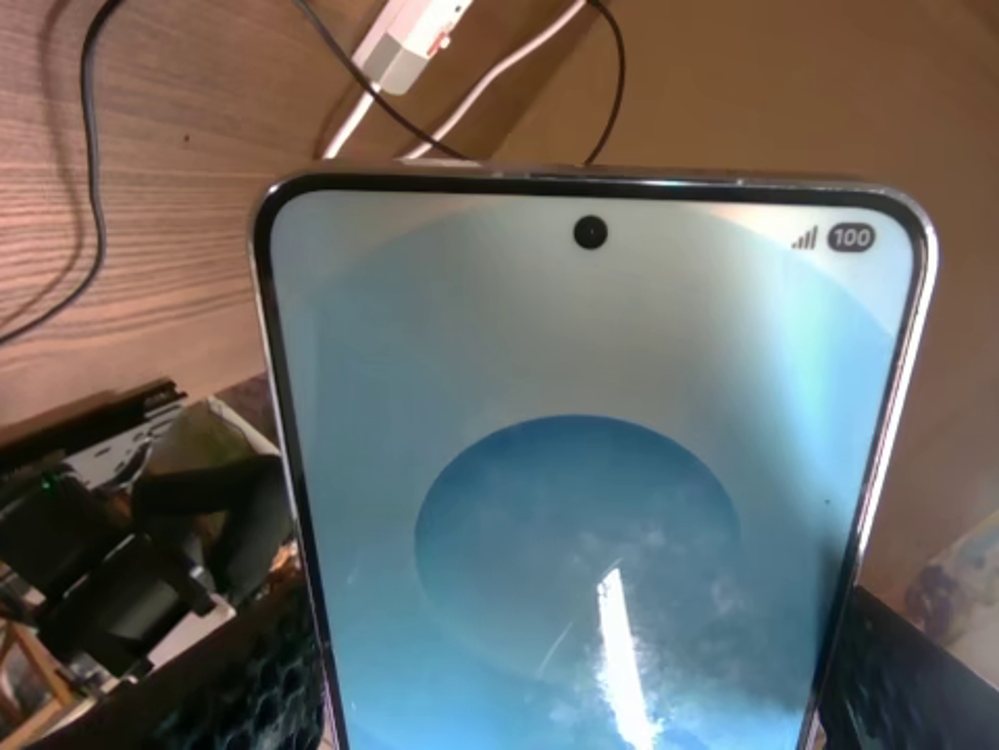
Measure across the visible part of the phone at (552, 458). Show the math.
True span ≈ 7.1 cm
Endpoints: (286, 458), (885, 458)
Span in the image = 885 − 286 = 599 px
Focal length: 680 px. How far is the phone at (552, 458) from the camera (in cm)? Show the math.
Distance from the camera = focal length × true span / span in the image = 680 × 7.1 / 599 = 8.1 cm
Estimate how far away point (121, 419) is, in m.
0.515
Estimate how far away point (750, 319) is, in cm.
7.2
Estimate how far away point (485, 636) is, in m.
0.089
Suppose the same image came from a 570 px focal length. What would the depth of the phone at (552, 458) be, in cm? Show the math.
Distance from the camera = focal length × true span / span in the image = 570 × 7.1 / 599 = 6.8 cm
